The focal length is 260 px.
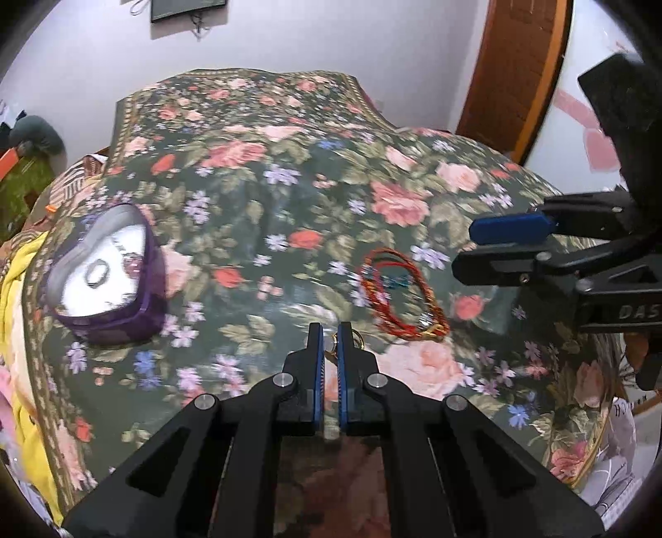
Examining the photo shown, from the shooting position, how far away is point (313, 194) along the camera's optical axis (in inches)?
7.80

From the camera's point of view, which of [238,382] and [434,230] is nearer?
[238,382]

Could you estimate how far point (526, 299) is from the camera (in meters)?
0.14

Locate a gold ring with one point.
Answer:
(357, 340)

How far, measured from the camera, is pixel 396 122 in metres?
1.76

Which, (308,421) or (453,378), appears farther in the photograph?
(453,378)

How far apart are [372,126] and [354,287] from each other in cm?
58.3

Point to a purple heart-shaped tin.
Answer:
[108,282]

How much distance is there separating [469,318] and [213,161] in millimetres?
238

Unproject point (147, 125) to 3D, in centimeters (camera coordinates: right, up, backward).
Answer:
(-39.7, 30.5, -37.5)

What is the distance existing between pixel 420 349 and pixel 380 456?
0.07m

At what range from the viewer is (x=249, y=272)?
15.6 centimetres

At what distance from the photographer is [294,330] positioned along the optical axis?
0.14 meters

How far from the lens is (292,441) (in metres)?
0.10

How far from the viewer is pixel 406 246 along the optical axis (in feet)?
0.62

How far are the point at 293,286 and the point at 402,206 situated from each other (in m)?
0.12

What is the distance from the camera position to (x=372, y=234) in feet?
0.64

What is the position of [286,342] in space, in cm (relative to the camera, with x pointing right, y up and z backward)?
(-2.5, -4.1, -13.1)

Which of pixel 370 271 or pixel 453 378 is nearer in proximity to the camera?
pixel 453 378

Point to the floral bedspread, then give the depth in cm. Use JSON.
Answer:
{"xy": [290, 186], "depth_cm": 19.5}
